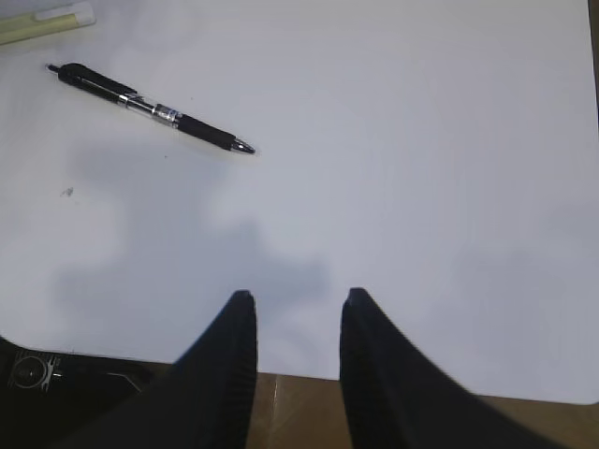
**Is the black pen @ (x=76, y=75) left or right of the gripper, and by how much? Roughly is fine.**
14 cm to the left.

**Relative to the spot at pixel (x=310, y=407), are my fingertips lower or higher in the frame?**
Higher.

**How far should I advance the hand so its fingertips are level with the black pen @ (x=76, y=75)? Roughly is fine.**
About 22 cm.

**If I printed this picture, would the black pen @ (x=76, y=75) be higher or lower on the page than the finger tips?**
Higher.

